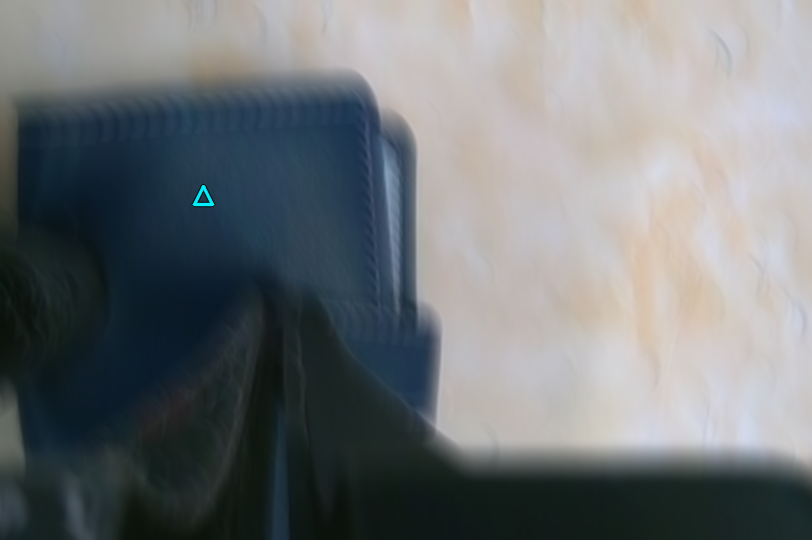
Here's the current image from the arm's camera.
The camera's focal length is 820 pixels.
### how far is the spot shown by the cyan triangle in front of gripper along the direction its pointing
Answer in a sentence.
The remaining forward travel before the fingers are even with the spot shown by the cyan triangle is 0.015 metres.

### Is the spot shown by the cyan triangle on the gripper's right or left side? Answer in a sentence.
To center on the spot shown by the cyan triangle, the arm must translate left.

